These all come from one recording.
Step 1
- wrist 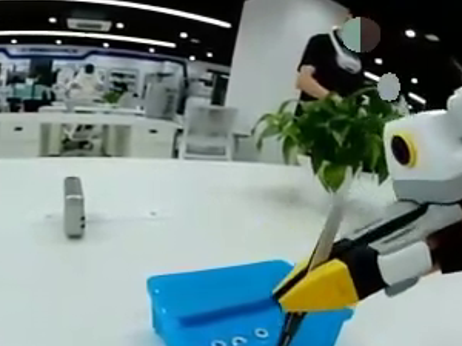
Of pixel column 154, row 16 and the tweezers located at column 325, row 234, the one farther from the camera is pixel column 154, row 16.
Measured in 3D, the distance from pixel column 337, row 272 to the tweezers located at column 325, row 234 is 3 centimetres.
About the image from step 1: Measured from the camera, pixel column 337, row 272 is 18 centimetres away.
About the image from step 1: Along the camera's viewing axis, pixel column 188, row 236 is 53 centimetres out.
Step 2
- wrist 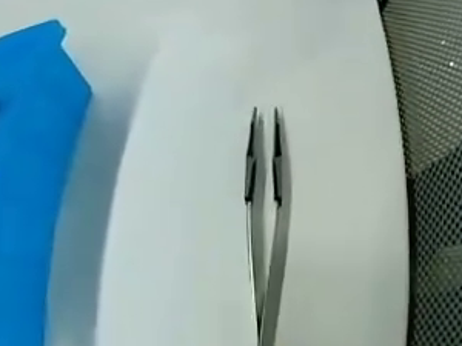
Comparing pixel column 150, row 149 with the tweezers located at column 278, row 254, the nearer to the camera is the tweezers located at column 278, row 254.
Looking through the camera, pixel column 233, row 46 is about 17 centimetres away.
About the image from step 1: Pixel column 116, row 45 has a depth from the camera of 477 centimetres.
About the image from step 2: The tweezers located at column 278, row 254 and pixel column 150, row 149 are 8 centimetres apart.
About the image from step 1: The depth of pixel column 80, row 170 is 86 centimetres.
